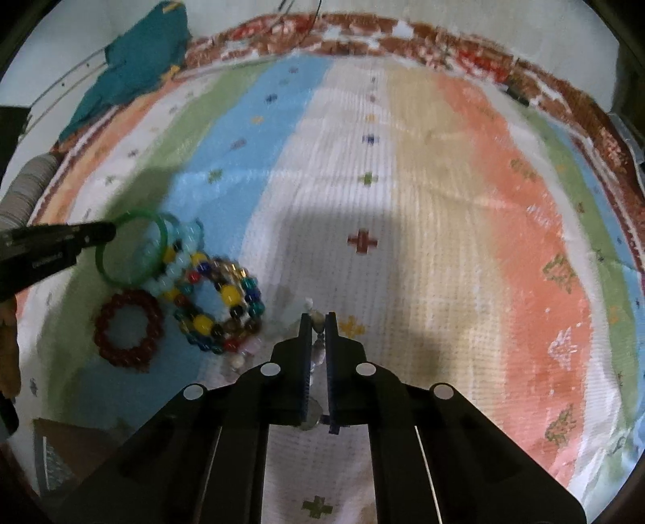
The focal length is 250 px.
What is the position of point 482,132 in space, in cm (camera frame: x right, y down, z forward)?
(21.4, -17.4, 24.5)

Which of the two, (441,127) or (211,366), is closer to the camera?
(211,366)

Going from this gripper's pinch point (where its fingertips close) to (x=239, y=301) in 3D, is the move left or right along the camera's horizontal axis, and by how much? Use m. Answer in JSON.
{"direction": "left", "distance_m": 0.054}

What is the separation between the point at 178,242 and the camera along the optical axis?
0.179 meters

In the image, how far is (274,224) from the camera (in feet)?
0.588

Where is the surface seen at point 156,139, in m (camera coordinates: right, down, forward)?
(-0.241, -0.181, 0.268)

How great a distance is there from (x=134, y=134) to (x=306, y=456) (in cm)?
49.2

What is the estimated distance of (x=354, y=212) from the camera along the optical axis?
0.180 metres

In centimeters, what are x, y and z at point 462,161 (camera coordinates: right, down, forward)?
(14.6, -10.6, 21.1)

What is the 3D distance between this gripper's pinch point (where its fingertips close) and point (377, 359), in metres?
0.036

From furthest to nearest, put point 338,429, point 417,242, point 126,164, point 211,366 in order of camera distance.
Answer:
point 126,164
point 417,242
point 211,366
point 338,429

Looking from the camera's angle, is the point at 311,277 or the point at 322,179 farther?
the point at 322,179

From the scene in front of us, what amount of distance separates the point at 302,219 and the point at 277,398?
134mm

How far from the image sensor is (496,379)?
11.9cm

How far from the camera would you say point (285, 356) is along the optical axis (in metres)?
0.087

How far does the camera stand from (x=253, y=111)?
275mm

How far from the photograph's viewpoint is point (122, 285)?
161mm

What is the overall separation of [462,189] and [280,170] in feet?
0.537

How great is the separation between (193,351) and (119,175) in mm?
277

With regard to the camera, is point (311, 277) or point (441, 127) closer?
point (311, 277)

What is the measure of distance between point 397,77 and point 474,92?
0.157m

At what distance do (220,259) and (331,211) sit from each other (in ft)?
0.289

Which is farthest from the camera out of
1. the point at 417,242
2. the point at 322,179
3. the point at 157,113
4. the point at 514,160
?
the point at 157,113

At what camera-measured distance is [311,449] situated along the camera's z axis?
0.109m

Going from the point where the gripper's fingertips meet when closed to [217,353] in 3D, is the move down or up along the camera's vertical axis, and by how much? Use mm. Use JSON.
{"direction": "down", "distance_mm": 20}

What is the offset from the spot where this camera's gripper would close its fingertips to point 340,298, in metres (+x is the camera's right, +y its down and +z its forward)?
(0.010, -0.015, 0.022)

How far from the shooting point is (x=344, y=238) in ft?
0.558
